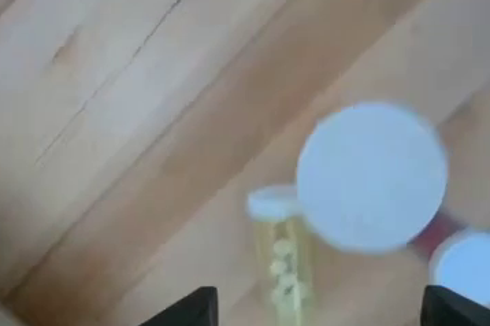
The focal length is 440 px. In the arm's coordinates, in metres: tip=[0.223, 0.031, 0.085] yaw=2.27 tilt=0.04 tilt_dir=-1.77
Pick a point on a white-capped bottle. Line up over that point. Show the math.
White-capped bottle: pixel (372, 176)
Where the gripper would land: (311, 196)
Offset right in the picture ≈ 0.016 m
Offset up in the picture ≈ 0.025 m
Picture right, in the arm's axes = (cos(yaw), sin(yaw)) = (cos(2.27), sin(2.27)) = (-0.644, 0.765)
Picture up, in the arm's axes = (-sin(yaw), cos(yaw)) = (-0.765, -0.644)
Move = offset right * picture right + offset up * picture up = 0.016 * (-0.644, 0.765) + 0.025 * (-0.765, -0.644) = (-0.029, -0.004) m
Goal = tip + move = (0.223, 0.031) + (-0.029, -0.004) = (0.194, 0.027) m
Distance to move = sqrt((-0.029)^2 + (-0.004)^2) = 0.029 m
Lined up before the move (within 0.02 m)? 0.029 >= 0.02, so no
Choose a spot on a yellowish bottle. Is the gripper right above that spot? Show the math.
Yellowish bottle: pixel (281, 259)
Where the gripper would land: (311, 196)
Offset right in the picture ≈ -0.014 m
Offset up in the picture ≈ -0.031 m
Picture right, in the arm's axes = (cos(yaw), sin(yaw)) = (cos(2.27), sin(2.27)) = (-0.644, 0.765)
Picture up, in the arm's axes = (-sin(yaw), cos(yaw)) = (-0.765, -0.644)
Move = offset right * picture right + offset up * picture up = -0.014 * (-0.644, 0.765) + (-0.031) * (-0.765, -0.644) = (0.033, 0.009) m
Goal = tip + move = (0.223, 0.031) + (0.033, 0.009) = (0.256, 0.040) m
Distance to move = sqrt(0.033^2 + 0.009^2) = 0.034 m
Lined up (within 0.02 m)? 0.034 >= 0.02, so no
